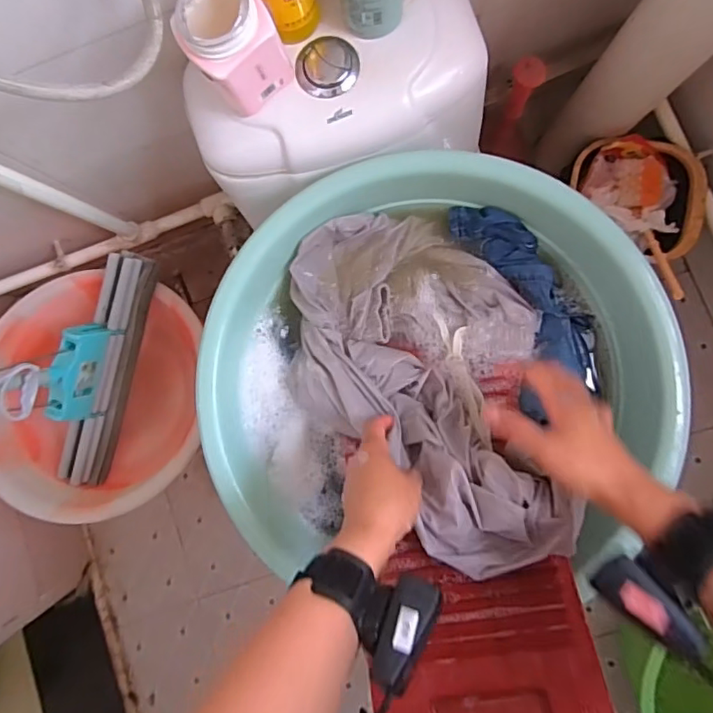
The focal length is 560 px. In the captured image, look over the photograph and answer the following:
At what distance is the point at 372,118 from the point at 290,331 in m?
0.253

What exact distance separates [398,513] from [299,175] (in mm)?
369

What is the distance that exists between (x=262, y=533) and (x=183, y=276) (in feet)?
2.425

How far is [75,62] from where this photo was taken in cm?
54.8

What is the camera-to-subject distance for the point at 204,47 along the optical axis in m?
0.456

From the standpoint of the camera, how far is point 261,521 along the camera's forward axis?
2.018ft

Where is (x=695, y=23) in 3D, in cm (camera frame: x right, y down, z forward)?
(38.6, -38.1, 61.1)

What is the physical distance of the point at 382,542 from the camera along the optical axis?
1.454ft

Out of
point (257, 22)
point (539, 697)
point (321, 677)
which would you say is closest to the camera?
point (321, 677)

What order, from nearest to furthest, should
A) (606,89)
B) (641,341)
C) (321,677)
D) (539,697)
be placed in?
(321,677) < (539,697) < (641,341) < (606,89)

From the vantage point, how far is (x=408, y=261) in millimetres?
644

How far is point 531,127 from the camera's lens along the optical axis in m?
1.142

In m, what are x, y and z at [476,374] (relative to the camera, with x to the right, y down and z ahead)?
(0.128, 0.016, 0.615)

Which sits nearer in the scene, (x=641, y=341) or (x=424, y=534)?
(x=424, y=534)

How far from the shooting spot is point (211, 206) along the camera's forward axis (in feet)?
3.137

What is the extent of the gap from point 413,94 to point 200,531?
1.000 meters

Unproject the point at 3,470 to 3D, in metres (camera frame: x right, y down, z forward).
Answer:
(-0.550, 0.172, 0.870)

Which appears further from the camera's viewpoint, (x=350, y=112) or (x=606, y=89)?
(x=606, y=89)

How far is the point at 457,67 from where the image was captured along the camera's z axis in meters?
0.568

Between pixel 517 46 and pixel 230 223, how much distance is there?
1.832ft

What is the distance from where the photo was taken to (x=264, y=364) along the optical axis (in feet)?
2.107

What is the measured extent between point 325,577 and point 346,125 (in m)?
0.424
